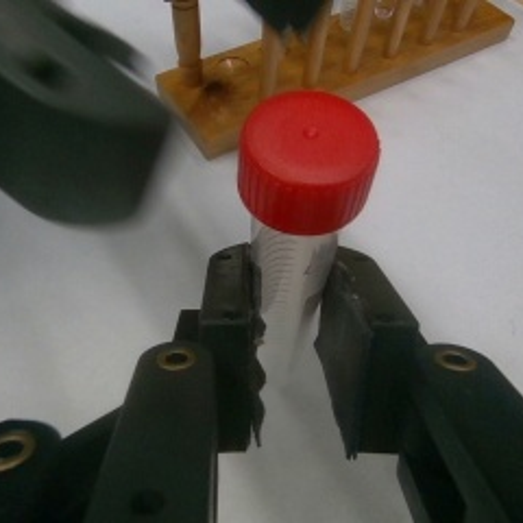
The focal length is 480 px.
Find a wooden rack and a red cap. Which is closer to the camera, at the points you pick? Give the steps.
Wooden rack: at (351, 62), depth ≈ 27.8 cm
Red cap: at (308, 142), depth ≈ 5.6 cm
Compare the depths: 5.6 < 27.8
Answer: red cap
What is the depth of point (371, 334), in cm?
7.3
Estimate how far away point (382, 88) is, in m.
0.298
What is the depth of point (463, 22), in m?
0.306
